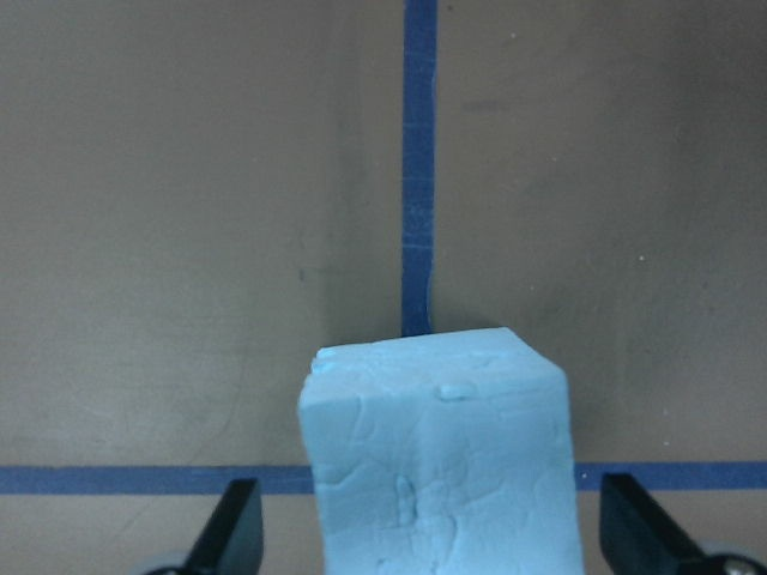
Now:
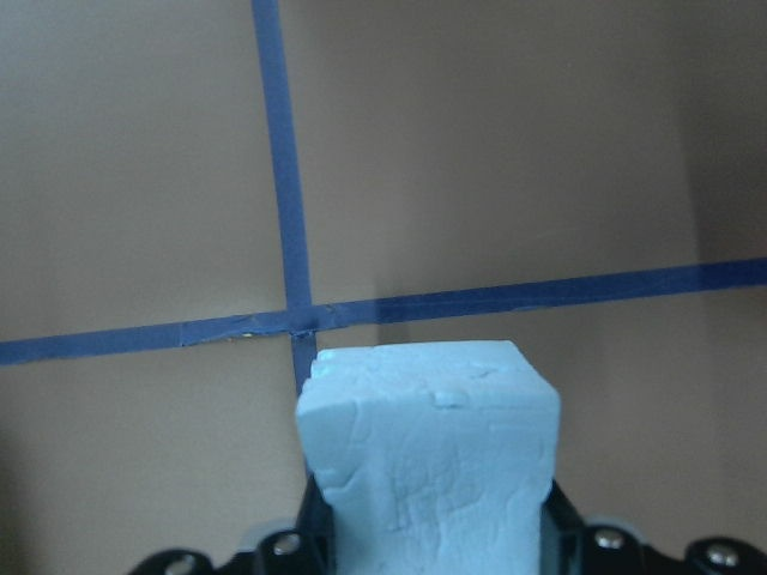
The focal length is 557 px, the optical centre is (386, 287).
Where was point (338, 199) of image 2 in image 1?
out of view
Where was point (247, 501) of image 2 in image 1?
out of view
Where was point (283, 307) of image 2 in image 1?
out of view
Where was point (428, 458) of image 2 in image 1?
moved
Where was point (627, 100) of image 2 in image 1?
out of view
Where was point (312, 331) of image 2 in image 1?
out of view
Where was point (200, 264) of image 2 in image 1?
out of view
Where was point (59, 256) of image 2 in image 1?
out of view
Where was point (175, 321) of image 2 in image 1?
out of view
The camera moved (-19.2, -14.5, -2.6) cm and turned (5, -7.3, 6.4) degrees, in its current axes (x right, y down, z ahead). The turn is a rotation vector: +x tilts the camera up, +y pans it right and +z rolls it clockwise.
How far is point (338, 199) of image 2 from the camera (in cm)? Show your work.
Same point in image 1: out of view, so can't triangulate
Depth ~ 21.6 cm
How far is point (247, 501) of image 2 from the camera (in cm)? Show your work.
Same point in image 1: out of view, so can't triangulate
Depth ~ 22.4 cm
